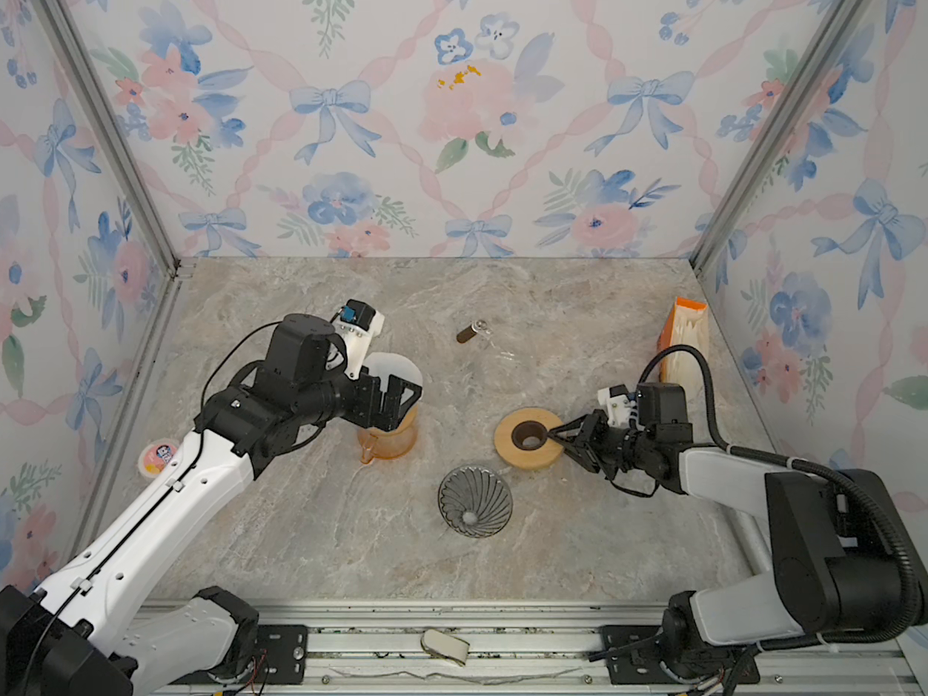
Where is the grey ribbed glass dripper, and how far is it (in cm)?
(475, 500), 85.8 cm
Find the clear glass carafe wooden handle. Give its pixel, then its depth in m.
(468, 330), 1.008 m
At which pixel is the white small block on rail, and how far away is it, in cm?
(442, 644), 74.1 cm
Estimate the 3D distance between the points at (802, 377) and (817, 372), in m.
0.040
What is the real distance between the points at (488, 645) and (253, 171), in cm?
91.1
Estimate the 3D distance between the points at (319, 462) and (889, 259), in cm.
90.5
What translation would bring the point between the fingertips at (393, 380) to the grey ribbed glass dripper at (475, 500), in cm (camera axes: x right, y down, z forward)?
12.6, 19.7, 9.5
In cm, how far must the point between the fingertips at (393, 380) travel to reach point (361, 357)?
10.7
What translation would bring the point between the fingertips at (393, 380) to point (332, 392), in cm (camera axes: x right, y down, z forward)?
-6.8, 0.0, -12.5
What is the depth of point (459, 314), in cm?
113.8
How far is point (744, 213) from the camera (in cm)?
112.2
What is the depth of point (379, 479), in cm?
91.6
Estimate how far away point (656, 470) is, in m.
0.706
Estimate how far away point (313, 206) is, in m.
1.154
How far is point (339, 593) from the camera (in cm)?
80.6
